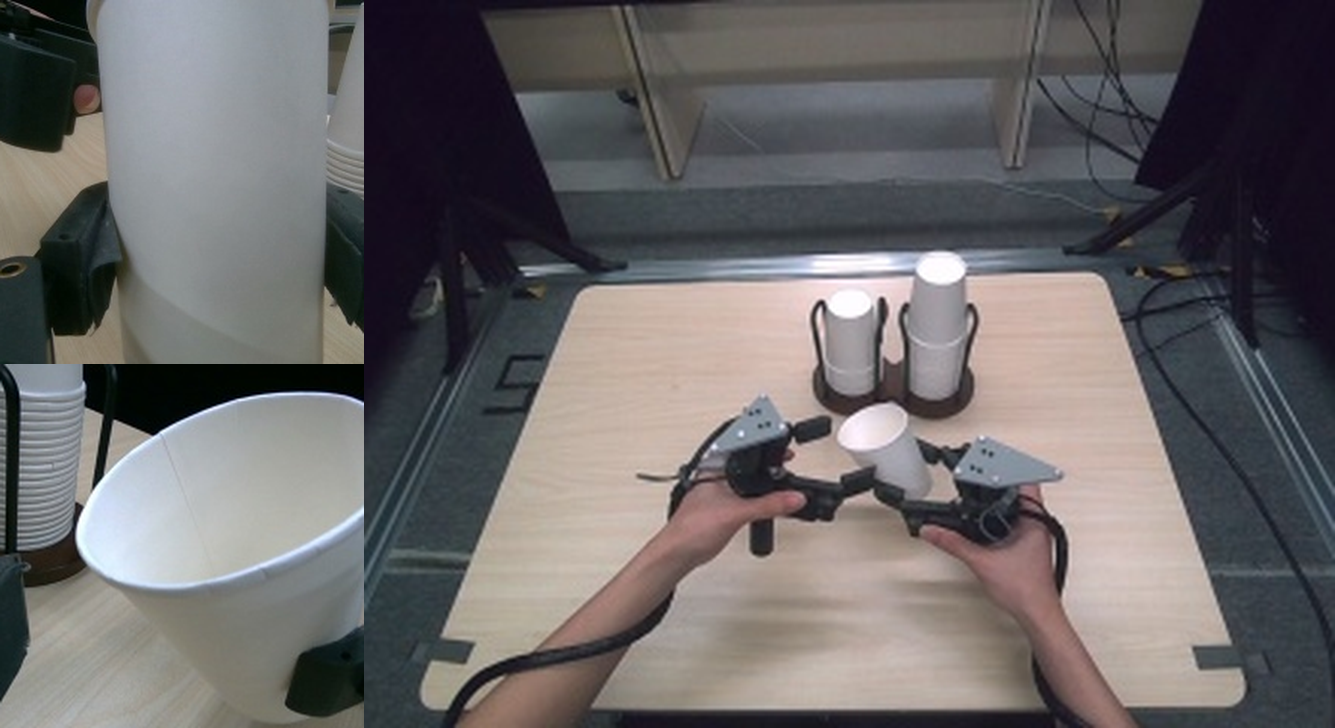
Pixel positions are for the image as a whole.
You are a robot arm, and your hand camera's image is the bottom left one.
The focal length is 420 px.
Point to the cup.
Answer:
(249, 561)

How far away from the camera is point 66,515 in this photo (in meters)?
0.271

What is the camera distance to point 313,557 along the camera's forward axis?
0.269ft

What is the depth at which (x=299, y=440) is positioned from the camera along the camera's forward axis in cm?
12.4

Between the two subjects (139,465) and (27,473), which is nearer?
(139,465)

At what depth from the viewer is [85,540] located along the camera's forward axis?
105mm

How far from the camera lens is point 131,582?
8.8 centimetres

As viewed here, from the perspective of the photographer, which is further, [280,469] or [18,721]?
[18,721]

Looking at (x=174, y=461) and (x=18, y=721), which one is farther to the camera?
(x=18, y=721)

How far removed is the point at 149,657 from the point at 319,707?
0.126 m

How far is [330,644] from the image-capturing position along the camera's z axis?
0.374 feet

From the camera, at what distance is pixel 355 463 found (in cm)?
11.3

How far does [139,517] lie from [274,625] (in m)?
0.054

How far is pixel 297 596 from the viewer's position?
8.9 centimetres

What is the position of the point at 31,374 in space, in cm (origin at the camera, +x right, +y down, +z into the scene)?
(-7.6, -8.6, 20.6)

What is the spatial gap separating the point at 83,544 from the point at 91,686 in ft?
0.412

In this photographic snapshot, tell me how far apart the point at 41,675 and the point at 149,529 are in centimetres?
11.7

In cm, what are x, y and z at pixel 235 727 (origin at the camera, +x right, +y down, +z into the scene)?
(2.6, 8.9, 20.6)
